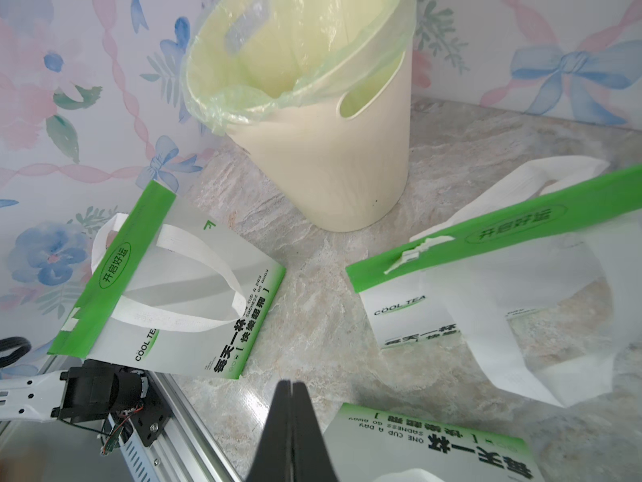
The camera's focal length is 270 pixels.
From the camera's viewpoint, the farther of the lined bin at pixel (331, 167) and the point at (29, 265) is the point at (29, 265).
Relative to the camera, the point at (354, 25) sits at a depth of 38.2 centimetres.
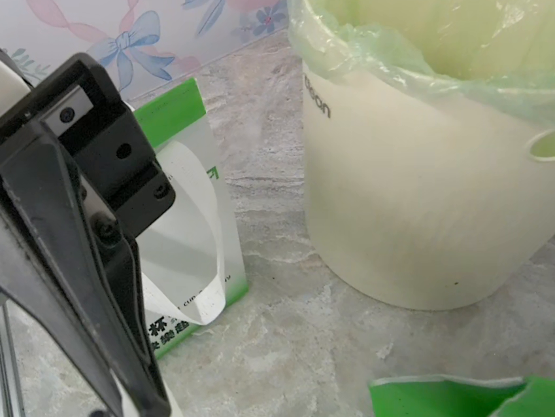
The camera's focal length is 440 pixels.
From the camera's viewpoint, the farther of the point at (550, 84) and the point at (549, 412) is the point at (550, 84).
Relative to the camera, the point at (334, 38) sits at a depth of 32.6 centimetres.
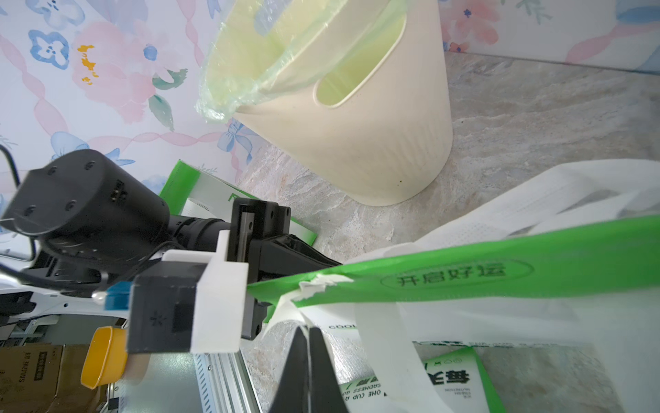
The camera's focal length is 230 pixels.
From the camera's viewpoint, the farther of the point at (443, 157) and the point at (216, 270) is the point at (443, 157).
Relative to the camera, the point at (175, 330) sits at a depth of 9.6 centimetres.
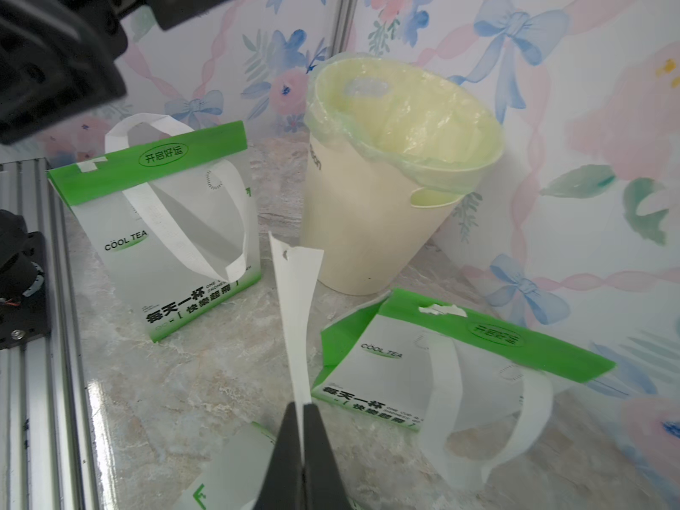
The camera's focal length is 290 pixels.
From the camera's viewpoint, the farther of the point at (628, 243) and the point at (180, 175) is the point at (628, 243).
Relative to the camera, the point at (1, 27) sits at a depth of 7.0 centimetres.
